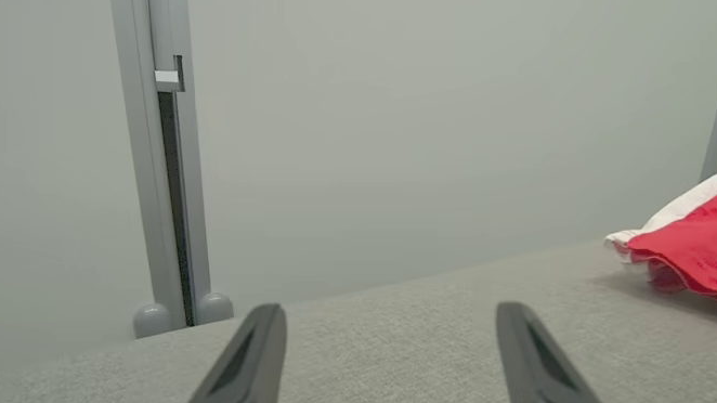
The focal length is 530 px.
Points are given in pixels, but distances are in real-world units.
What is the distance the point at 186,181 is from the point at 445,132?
338mm

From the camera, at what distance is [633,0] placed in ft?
2.699

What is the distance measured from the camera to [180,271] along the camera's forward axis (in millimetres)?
632

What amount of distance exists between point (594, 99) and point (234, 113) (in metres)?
0.561

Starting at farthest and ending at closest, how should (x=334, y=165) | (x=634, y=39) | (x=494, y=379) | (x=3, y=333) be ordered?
(x=634, y=39), (x=334, y=165), (x=3, y=333), (x=494, y=379)

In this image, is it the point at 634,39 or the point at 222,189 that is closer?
the point at 222,189

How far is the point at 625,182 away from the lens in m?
0.928

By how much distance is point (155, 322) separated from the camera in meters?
0.611

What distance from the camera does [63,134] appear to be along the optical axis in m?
0.532

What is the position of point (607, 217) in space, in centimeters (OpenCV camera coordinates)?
(44.9, 2.6, 92.9)

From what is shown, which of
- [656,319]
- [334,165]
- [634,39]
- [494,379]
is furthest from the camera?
[634,39]

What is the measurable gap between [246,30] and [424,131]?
0.827 ft

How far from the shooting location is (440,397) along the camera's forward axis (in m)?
0.244

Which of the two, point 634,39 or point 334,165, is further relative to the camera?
point 634,39

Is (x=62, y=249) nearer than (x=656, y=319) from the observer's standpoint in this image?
No

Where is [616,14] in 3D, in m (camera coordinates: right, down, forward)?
(0.392, -0.283, 0.816)

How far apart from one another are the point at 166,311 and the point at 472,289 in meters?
0.389

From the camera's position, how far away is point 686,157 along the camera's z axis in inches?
38.83

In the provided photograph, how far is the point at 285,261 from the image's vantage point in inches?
26.41

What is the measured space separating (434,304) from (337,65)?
0.373 metres

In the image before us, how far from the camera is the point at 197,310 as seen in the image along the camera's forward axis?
63.7 cm

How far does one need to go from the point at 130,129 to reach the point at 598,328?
1.545ft

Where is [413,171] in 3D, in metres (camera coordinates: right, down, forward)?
(0.075, -0.040, 0.724)
